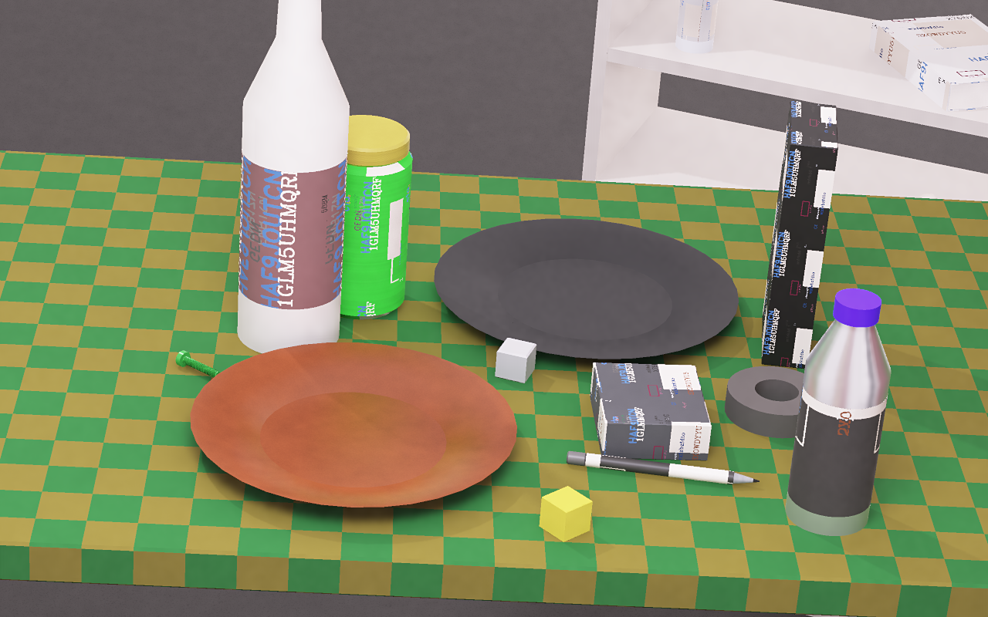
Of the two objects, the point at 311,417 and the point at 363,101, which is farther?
the point at 363,101

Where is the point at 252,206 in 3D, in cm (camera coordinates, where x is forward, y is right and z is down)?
(187.1, -17.3, -7.3)

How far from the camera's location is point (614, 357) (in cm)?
191.8

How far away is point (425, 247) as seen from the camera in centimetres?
209.2

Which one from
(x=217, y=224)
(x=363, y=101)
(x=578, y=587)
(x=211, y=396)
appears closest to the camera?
(x=578, y=587)

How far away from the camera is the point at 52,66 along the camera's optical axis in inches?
185.92

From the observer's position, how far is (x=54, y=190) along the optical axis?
7.018 feet

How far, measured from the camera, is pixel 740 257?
2.116m

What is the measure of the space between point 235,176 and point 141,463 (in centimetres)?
47.1

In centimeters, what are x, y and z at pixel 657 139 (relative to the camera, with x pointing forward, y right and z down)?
(327.9, 20.5, -21.2)

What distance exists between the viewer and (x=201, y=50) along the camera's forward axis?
4.837m

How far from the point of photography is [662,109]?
3366 mm

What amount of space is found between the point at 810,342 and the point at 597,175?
1.241 m

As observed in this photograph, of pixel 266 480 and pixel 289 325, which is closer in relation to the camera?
pixel 266 480

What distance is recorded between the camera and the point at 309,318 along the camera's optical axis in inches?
75.03

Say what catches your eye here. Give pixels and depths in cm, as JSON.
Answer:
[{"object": "box", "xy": [799, 234], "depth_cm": 190.3}, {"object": "bolt", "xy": [187, 359], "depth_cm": 188.8}]

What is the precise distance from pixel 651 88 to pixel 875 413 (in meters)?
1.648

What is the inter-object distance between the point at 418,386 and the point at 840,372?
13.02 inches
